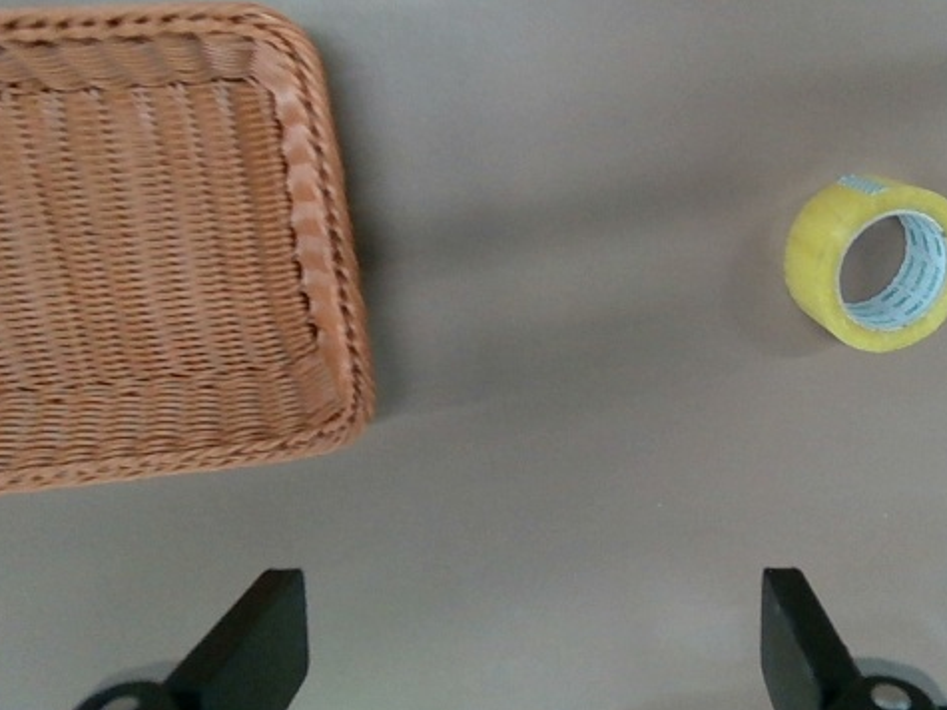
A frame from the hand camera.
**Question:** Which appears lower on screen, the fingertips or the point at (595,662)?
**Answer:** the point at (595,662)

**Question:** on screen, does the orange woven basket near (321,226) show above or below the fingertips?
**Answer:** above

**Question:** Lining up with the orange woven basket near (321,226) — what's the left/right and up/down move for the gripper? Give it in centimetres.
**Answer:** 12.8 to the left; 7.6 up

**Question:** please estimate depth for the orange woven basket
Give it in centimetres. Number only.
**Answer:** 40.4

